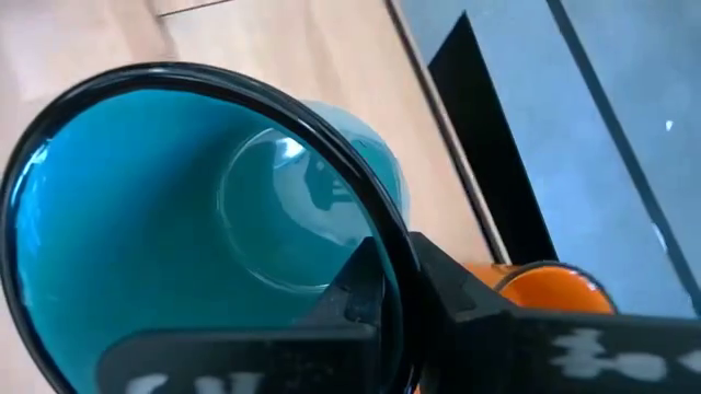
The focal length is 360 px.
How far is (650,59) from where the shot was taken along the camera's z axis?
1.388m

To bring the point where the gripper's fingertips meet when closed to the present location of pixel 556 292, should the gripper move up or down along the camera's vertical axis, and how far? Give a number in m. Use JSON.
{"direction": "down", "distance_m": 0.050}

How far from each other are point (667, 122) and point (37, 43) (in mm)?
1854

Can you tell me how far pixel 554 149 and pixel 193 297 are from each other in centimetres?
141.3

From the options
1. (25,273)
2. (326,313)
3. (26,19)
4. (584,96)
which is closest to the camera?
(326,313)

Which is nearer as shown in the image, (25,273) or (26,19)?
(25,273)

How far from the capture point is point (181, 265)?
5.25 inches

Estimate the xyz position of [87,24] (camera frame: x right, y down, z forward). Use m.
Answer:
(-0.245, -0.162, 0.327)

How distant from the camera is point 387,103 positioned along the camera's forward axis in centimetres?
32.7

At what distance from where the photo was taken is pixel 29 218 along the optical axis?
97 mm

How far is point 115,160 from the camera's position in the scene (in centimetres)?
10.8

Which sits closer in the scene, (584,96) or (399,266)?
(399,266)

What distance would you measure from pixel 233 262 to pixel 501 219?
33.2 centimetres

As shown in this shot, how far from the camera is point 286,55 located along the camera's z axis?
313 millimetres

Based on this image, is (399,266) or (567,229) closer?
(399,266)

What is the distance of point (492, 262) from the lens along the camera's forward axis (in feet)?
1.098

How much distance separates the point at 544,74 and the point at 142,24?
1.379 meters

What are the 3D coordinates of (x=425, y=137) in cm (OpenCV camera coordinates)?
(7.0, -5.7, 33.2)

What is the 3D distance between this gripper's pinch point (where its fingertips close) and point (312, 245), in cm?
4.7

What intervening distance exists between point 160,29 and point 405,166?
271mm

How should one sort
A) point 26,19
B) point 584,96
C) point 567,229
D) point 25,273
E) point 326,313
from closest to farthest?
point 326,313 < point 25,273 < point 26,19 < point 567,229 < point 584,96

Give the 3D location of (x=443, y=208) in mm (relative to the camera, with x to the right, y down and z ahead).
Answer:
(85, 9, 327)

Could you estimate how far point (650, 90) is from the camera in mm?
1373

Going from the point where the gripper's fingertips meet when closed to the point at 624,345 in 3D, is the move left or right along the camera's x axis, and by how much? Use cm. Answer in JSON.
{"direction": "right", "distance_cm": 1.7}

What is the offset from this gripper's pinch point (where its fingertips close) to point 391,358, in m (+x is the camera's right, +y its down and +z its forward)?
(-0.001, 0.017, -0.030)

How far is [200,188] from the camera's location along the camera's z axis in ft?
0.460

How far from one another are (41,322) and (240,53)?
0.261m
